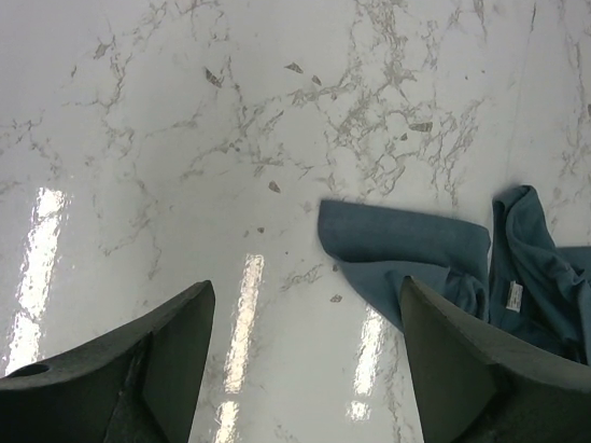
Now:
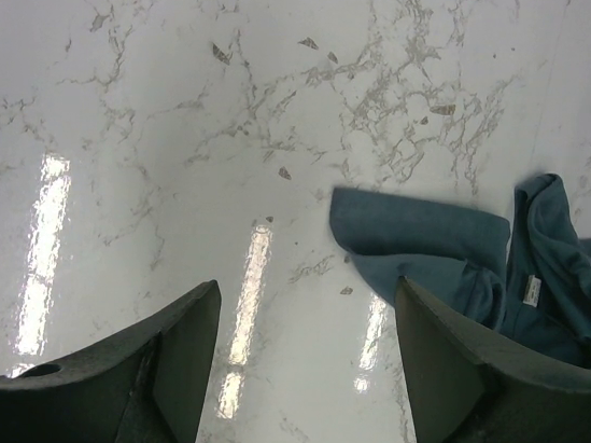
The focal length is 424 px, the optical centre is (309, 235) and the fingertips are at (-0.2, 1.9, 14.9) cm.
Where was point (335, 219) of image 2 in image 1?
[323, 229]
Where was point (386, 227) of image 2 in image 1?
[372, 236]
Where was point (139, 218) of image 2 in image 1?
[137, 229]
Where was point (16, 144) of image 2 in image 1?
[23, 161]
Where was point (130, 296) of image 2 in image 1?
[129, 305]
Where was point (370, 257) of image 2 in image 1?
[358, 264]
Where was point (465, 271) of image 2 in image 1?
[449, 277]
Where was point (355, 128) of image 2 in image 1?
[339, 145]
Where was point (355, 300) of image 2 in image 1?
[345, 307]
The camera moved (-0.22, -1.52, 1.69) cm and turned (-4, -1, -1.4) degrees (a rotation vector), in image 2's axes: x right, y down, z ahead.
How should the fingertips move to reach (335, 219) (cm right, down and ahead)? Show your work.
Same point in image 1: (323, 229)
Lens distortion: small
With the camera's turn undone = (323, 229) rotated by (4, 1, 1.4) degrees = (331, 200)
Shift in y = 200 - 219 = -19 px
Pixels from centre = 200 - 235 = -35 px
Depth = (focal length · move down - pixels from centre · move ahead) / shift = (424 · (-1.52) - (-35) · 1.69) / (-19) = (-644.48 - (-59.15)) / (-19) = -585.33 / (-19) = 30.8 cm
Right of the camera = (x - centre x) · depth / focal length = (335 - 309) · 30.8 / 424 = 1.9 cm
Down from the camera = (y - centre y) · depth / focal length = (219 - 235) · 30.8 / 424 = -1.2 cm
Offset = (right, down, depth) - fingertips = (1.9, -1.2, 30.8) - (-0.2, 1.9, 14.9) = (2.1, -3.1, 15.9) cm
Between the fingers? no
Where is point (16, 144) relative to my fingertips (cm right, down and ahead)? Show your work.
Same point in image 1: (23, 161)
Lens distortion: small
With the camera's turn undone = (23, 161) rotated by (4, 1, 1.4) degrees = (32, 124)
Shift in y = 124 - 144 = -20 px
Pixels from centre = 124 - 235 = -111 px
Depth = (focal length · move down - pixels from centre · move ahead) / shift = (424 · (-1.52) - (-111) · 1.69) / (-20) = (-644.48 - (-187.59)) / (-20) = -456.89 / (-20) = 22.8 cm
Right of the camera ≈ -16.0 cm
Down from the camera ≈ -5.0 cm
Offset = (right, down, depth) - fingertips = (-16.0, -5.0, 22.8) - (-0.2, 1.9, 14.9) = (-15.8, -6.9, 7.9) cm
Between the fingers? no
